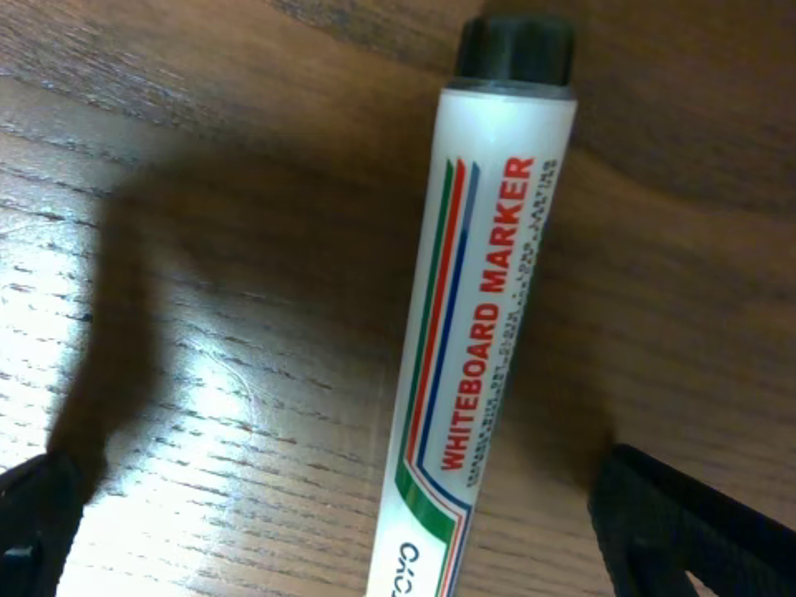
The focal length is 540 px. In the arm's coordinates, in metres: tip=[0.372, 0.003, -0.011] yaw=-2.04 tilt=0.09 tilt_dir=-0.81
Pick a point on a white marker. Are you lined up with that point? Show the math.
White marker: at (506, 105)
Going straight down, the gripper lands at: (325, 476)
Offset right in the picture: about 0.020 m
Offset up in the picture: about 0.064 m
Picture right, in the arm's axes = (cos(yaw), sin(yaw)) = (cos(-2.04), sin(-2.04)) = (-0.452, -0.892)
Picture up, in the arm's axes = (-sin(yaw), cos(yaw)) = (0.892, -0.452)
Move = offset right * picture right + offset up * picture up = 0.020 * (-0.452, -0.892) + 0.064 * (0.892, -0.452) = (0.048, -0.047) m
Target = tip + move = (0.372, 0.003) + (0.048, -0.047) = (0.420, -0.044) m
Length of the move = sqrt(0.048^2 + (-0.047)^2) = 0.067 m
Lined up (within 0.02 m)? 0.067 >= 0.02, so no
